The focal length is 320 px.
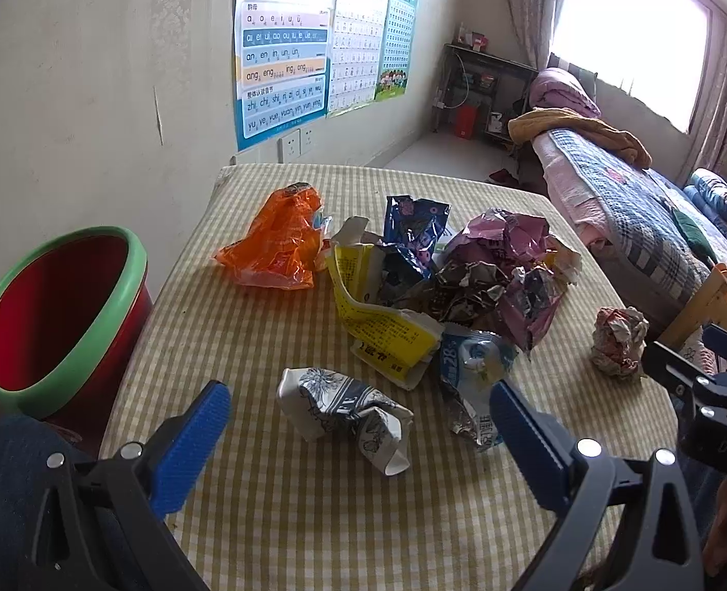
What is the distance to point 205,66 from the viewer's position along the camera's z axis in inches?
16.67

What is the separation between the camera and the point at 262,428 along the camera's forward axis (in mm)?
189

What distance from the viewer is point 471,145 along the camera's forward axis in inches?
80.04

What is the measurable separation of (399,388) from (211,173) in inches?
23.74

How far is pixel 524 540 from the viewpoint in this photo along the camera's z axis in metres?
0.141

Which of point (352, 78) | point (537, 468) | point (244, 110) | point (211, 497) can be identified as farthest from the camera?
point (352, 78)

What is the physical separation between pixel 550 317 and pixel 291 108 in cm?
80.6

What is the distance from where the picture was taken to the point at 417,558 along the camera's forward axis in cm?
13.8

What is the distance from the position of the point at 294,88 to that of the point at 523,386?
0.832 metres

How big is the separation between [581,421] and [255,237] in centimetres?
33.0

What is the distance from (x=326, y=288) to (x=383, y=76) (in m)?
1.239

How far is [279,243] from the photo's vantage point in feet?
0.883

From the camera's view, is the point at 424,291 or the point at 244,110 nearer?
the point at 424,291

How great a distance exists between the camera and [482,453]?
18.9cm

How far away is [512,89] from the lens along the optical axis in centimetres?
192.6

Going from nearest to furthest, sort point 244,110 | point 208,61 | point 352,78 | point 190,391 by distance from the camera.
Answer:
point 190,391 < point 208,61 < point 244,110 < point 352,78

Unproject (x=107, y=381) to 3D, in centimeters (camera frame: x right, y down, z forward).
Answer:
(-21.2, 7.3, 19.2)

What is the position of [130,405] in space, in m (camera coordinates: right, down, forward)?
(-0.172, 0.082, 0.178)

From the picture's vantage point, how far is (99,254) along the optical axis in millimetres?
294

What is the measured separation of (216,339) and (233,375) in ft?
0.119

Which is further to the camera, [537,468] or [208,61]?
[208,61]

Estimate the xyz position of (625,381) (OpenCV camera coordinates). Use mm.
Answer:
(268, 89, 232)

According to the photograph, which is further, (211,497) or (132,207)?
(132,207)
